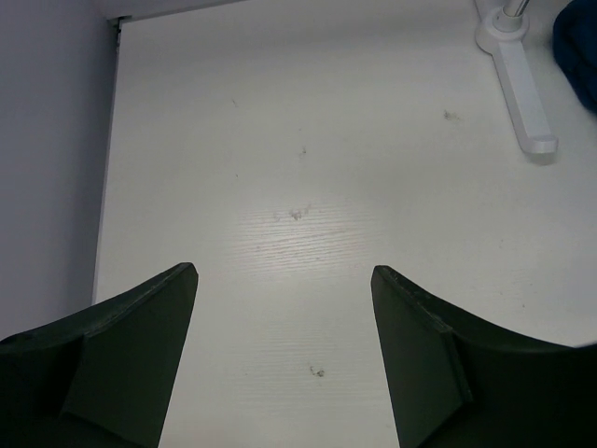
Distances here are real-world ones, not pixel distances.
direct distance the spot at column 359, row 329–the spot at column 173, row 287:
32.1 cm
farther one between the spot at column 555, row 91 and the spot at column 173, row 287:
The spot at column 555, row 91
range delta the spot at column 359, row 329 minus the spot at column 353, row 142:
-6.9 cm
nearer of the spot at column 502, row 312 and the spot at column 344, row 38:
The spot at column 502, row 312
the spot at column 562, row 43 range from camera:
45.8 cm
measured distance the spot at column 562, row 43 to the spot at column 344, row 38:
28.0 cm
